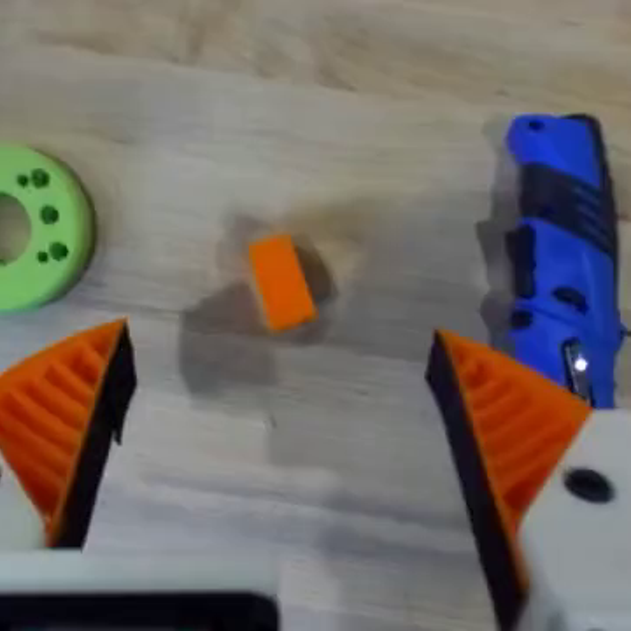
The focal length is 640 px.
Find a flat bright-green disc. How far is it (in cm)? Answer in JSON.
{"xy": [2, 228], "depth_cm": 34.4}
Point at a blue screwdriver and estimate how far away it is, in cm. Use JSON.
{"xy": [558, 300], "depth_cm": 30.8}
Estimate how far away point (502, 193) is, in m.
0.342
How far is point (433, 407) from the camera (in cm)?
35.1
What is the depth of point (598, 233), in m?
0.306
